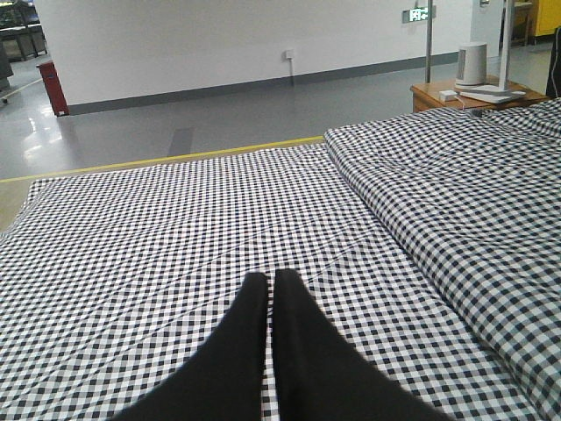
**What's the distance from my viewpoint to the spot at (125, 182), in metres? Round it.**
Approximately 1.45 metres.

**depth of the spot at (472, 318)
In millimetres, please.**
Approximately 669 millimetres.

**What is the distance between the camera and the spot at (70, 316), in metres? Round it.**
Approximately 0.85 metres.

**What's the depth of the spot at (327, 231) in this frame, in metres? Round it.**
Approximately 1.01 metres.

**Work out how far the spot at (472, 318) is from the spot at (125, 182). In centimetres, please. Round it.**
Approximately 114 centimetres.

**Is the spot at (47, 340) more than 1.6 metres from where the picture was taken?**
No.

